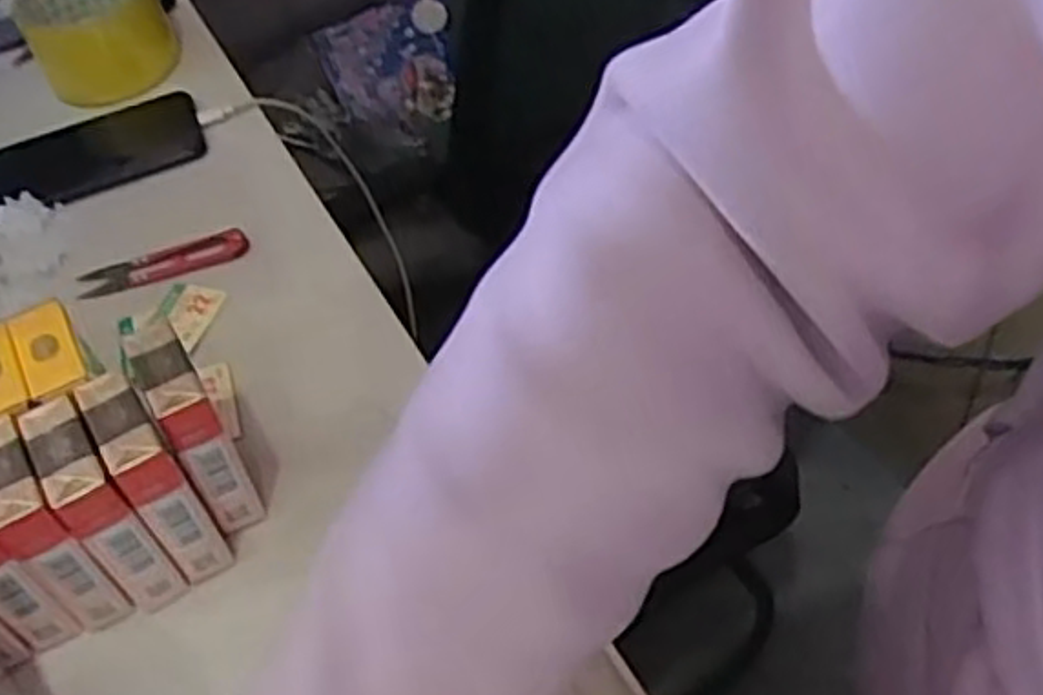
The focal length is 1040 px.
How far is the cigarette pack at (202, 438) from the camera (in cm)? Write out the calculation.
Edge pixels: (137, 326), (260, 522)
True span ≈ 10.0 cm
Span in the image = sqrt((260 - 137)^2 + (522 - 326)^2) = 231 px
Depth = focal length * true span / span in the image = 1040 * 10.0 / 231 = 45.0 cm
